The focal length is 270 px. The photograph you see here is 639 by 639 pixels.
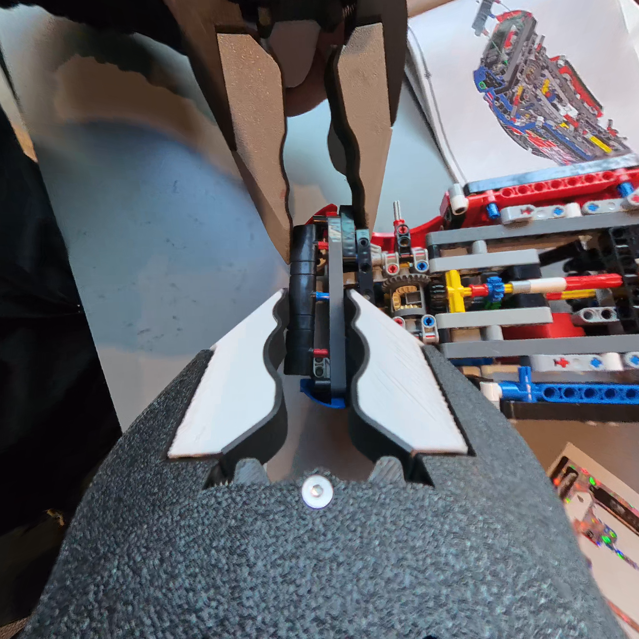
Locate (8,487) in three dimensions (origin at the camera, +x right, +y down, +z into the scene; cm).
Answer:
(-23.2, 12.6, 20.0)

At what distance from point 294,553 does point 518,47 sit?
374mm

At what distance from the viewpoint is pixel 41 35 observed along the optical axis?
0.278 meters

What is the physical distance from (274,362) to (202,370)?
26 millimetres

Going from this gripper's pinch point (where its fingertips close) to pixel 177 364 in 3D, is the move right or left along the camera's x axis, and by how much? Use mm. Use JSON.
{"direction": "left", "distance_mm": 107}

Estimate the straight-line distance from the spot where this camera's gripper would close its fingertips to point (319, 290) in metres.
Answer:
0.004

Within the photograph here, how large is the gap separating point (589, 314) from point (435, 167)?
0.542 feet

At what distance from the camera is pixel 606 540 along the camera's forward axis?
170 millimetres

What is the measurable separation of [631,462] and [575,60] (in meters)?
0.326

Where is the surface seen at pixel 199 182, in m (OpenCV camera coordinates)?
(-0.105, -0.120, 0.236)

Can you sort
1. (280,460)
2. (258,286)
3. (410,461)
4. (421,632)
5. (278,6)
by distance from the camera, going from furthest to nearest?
(258,286), (280,460), (278,6), (410,461), (421,632)

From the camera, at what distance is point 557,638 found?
0.036 meters

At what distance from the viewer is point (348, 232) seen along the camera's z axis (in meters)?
0.157

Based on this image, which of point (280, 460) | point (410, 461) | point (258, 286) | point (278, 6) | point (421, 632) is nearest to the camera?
point (421, 632)

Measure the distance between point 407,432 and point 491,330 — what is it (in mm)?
96

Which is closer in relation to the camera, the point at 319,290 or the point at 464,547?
the point at 464,547

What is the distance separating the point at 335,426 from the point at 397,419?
0.427 feet

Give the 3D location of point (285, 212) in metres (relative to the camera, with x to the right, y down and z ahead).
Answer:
(-0.018, -0.057, 0.143)

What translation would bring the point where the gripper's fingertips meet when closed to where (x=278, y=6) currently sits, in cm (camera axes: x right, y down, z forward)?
(-1.6, -11.6, -4.1)

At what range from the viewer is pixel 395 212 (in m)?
0.170

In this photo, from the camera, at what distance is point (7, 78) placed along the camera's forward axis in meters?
0.319

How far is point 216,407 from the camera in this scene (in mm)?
73

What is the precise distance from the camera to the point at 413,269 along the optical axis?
150 mm

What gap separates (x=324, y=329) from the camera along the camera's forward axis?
0.148 m

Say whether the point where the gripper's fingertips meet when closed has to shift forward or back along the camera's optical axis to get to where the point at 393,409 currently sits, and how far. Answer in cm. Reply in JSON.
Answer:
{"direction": "back", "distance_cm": 8.0}

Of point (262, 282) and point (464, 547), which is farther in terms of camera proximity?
point (262, 282)

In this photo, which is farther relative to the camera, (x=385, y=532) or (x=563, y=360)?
(x=563, y=360)
